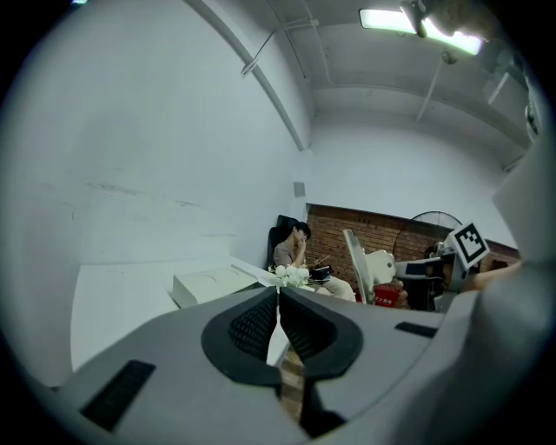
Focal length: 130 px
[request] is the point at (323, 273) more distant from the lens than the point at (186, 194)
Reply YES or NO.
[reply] YES
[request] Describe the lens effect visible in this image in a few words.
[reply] Wide fisheye distortion with dark corners
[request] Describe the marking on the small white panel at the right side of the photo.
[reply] A black-and-white square marker pattern
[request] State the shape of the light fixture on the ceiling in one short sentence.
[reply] The ceiling light is a long, narrow rectangle.
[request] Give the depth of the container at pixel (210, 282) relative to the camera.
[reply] About 36cm
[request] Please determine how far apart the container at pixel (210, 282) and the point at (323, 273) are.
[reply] About 108cm
